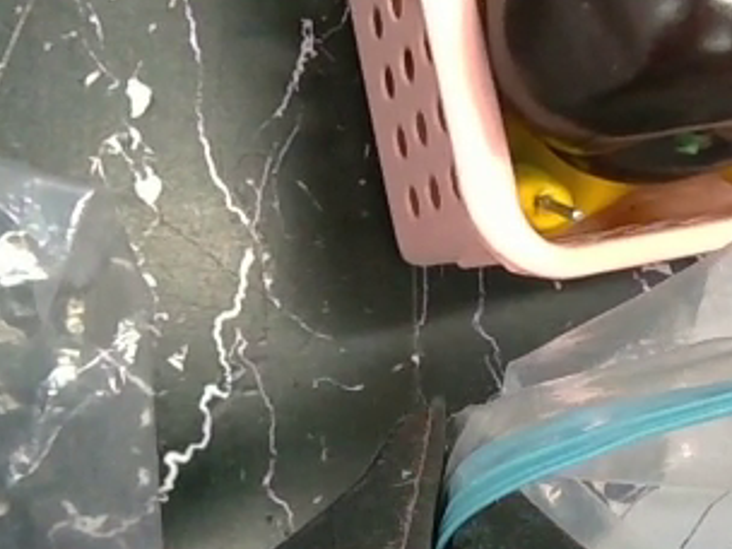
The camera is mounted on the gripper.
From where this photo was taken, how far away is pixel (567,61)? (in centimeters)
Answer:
15.3 cm
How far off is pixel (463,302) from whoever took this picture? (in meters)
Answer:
0.256 m
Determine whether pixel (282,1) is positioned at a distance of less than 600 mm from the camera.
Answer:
yes
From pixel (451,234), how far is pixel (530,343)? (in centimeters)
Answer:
6.8 cm
